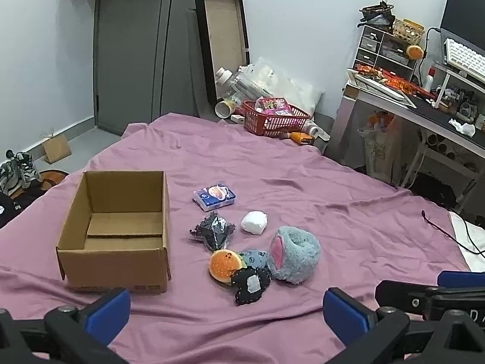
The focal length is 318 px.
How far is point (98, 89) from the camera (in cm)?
166.5
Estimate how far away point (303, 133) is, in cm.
99.3
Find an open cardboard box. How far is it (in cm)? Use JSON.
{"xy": [116, 238], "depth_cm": 52.7}
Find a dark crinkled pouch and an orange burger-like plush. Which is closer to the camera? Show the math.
Dark crinkled pouch: pixel (212, 230), depth ≈ 52.9 cm
Orange burger-like plush: pixel (225, 266), depth ≈ 46.4 cm
Compare the depths: 46.4 < 52.9
Closer to the camera: orange burger-like plush
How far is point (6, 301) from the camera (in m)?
0.388
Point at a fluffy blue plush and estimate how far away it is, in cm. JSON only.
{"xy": [295, 253], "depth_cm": 45.7}
